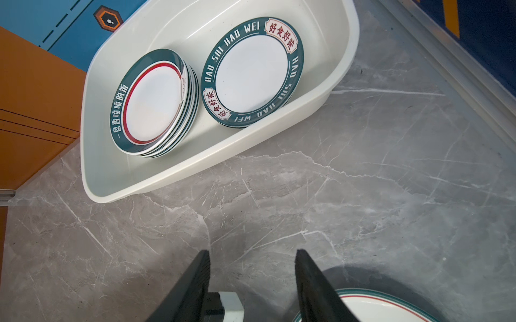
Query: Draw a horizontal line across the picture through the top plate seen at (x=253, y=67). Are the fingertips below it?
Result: Yes.
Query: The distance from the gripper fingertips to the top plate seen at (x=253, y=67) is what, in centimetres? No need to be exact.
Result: The straight-line distance between the gripper tips and the top plate seen at (x=253, y=67) is 30 centimetres.
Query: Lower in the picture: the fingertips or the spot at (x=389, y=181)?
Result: The fingertips are lower in the picture.
